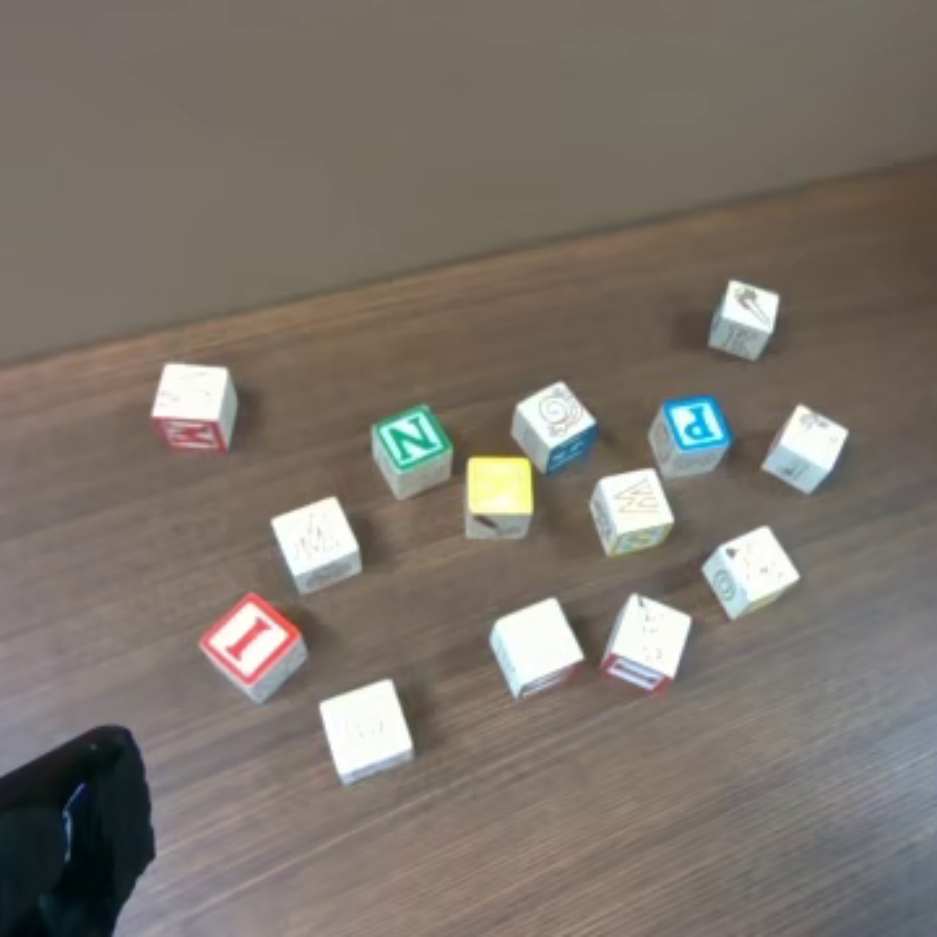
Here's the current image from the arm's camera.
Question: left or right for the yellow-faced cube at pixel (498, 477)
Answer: left

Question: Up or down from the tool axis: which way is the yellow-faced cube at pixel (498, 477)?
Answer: down

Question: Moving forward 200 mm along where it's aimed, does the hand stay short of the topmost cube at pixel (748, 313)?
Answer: yes

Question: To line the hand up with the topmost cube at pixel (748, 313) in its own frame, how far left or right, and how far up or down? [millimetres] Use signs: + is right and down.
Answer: (+106, +59)

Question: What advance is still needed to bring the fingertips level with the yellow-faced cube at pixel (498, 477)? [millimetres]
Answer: 290

